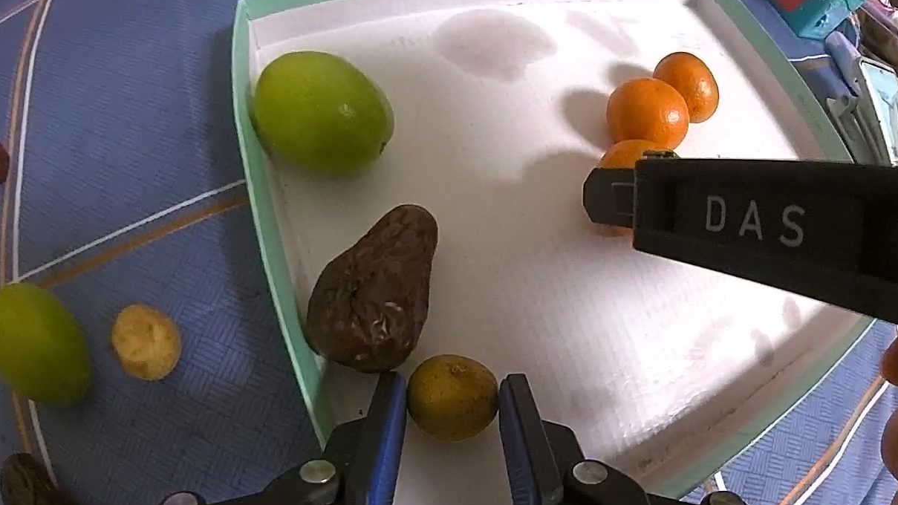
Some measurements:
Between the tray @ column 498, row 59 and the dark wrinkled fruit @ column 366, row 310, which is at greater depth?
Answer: The tray.
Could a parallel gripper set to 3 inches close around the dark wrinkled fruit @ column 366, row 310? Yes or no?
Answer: Yes.
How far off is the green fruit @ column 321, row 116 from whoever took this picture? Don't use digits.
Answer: Five inches.
